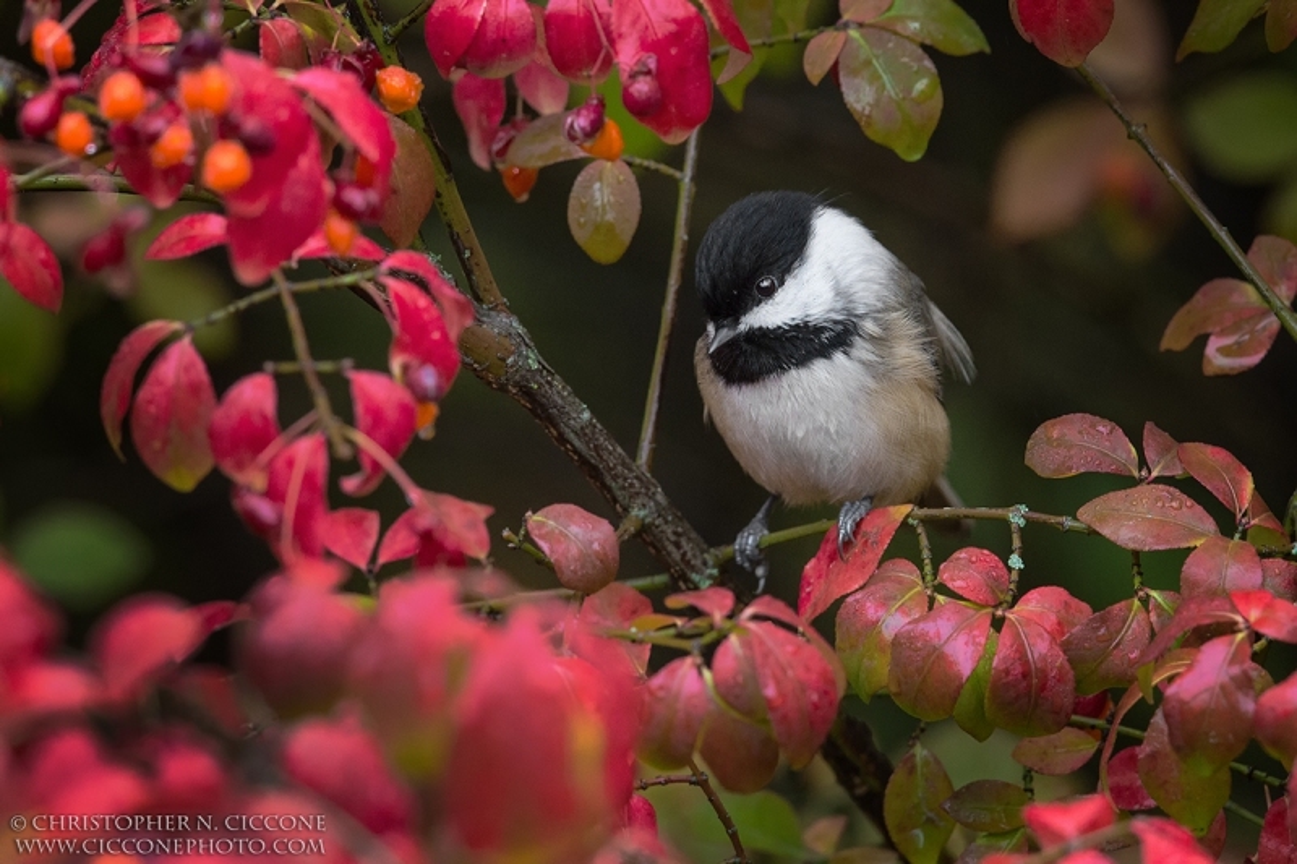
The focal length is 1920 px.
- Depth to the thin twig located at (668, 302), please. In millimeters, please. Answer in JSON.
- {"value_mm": 373}
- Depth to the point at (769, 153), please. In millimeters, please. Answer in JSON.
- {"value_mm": 580}
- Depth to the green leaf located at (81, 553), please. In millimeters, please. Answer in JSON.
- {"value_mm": 441}
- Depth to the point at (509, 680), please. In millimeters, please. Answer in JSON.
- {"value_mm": 221}
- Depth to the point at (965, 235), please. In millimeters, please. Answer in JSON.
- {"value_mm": 583}
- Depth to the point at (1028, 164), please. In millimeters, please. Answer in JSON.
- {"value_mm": 466}
